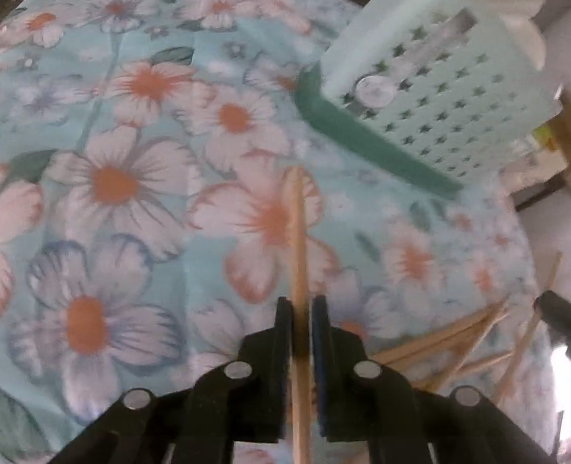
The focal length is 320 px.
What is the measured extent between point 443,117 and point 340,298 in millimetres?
134

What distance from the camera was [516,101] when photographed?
155mm

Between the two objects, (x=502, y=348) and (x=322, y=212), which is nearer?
(x=322, y=212)

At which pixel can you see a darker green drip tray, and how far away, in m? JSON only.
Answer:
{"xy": [370, 145], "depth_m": 0.215}

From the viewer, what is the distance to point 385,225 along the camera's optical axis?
0.19m

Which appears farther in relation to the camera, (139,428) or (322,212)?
(322,212)

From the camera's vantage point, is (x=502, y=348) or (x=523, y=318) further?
(x=523, y=318)

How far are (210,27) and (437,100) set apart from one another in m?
0.16

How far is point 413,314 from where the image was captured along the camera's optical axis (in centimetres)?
17.5

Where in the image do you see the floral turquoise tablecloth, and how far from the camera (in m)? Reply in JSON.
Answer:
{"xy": [33, 193], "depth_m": 0.096}

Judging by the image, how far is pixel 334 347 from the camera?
8.4 cm

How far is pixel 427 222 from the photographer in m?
0.22

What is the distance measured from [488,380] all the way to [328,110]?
0.23m

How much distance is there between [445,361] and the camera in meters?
0.17

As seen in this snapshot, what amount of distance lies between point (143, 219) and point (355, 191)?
0.12m

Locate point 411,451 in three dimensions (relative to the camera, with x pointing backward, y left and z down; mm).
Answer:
(-46, -22, 40)

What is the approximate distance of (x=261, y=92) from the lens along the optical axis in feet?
0.60

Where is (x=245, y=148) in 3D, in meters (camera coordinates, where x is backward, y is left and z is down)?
(-0.154, 0.020, -0.041)

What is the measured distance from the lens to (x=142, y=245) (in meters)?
0.12
